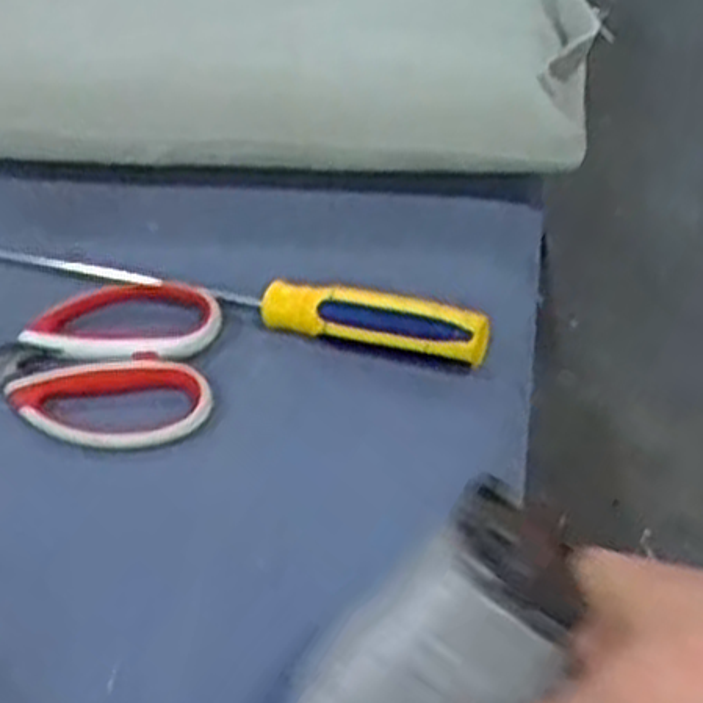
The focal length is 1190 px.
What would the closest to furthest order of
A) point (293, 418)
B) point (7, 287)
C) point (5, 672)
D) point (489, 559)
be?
point (489, 559) → point (5, 672) → point (293, 418) → point (7, 287)

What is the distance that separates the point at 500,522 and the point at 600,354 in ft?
3.408

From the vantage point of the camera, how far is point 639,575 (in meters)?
0.349

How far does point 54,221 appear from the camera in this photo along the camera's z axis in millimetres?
678

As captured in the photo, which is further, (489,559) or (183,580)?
(183,580)

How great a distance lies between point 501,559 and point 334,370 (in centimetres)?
26.9

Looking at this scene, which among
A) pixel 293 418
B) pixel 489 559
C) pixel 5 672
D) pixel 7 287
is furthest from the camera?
pixel 7 287

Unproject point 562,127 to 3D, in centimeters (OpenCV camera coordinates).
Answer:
(11.4, -12.0, 64.5)

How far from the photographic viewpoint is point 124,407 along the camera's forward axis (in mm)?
579

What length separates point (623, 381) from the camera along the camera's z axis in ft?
4.468

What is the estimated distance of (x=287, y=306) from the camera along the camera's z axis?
0.597m

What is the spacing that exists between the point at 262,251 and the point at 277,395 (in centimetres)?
12.2

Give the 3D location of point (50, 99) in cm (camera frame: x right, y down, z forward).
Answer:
(-16.3, -13.7, 70.0)

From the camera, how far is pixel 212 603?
19.66 inches

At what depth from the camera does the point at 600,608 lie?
13.57 inches

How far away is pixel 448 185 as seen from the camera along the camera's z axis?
0.663 meters

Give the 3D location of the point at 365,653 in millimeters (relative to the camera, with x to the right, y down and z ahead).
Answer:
(4, 85, 330)

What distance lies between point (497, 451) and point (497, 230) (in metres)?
0.145

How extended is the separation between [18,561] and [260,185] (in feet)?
0.845

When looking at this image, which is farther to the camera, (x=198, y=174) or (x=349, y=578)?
(x=198, y=174)

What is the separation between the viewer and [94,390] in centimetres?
58.6

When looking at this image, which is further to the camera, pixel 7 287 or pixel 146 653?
pixel 7 287

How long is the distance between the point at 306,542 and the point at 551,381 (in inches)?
34.87
